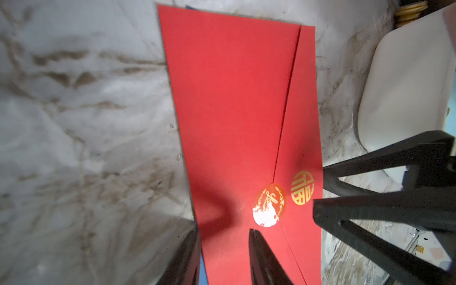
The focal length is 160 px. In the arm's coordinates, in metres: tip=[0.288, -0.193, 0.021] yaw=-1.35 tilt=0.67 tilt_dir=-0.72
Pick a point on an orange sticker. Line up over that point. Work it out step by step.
Orange sticker: at (268, 209)
Spot straight below the gripper: (219, 231)
Error right in the image: about 0.040 m
Error up in the image: about 0.005 m
Image right, in the arm's axes = (cos(yaw), sin(yaw)) = (cos(-1.35), sin(-1.35)) = (0.219, -0.976)
Image up, in the arm's axes = (-sin(yaw), cos(yaw)) = (0.976, 0.219)
Move = error right * image right + error up * image up = 0.040 * (0.219, -0.976) + 0.005 * (0.976, 0.219) = (0.014, -0.038) m
New position = tip + move = (0.288, -0.193) + (0.014, -0.038) = (0.302, -0.231) m
Length of the move = sqrt(0.014^2 + (-0.038)^2) = 0.040 m
Lined up already (within 0.02 m)? 0.040 >= 0.02, so no
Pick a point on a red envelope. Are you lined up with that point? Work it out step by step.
Red envelope: at (241, 63)
Spot straight below the gripper: (219, 231)
Error right in the image: about 0.013 m
Error up in the image: about 0.096 m
Image right, in the arm's axes = (cos(yaw), sin(yaw)) = (cos(-1.35), sin(-1.35)) = (0.219, -0.976)
Image up, in the arm's axes = (-sin(yaw), cos(yaw)) = (0.976, 0.219)
Move = error right * image right + error up * image up = 0.013 * (0.219, -0.976) + 0.096 * (0.976, 0.219) = (0.097, 0.008) m
New position = tip + move = (0.288, -0.193) + (0.097, 0.008) = (0.385, -0.185) m
Length of the move = sqrt(0.097^2 + 0.008^2) = 0.097 m
Lined up (within 0.02 m)? 0.097 >= 0.02, so no
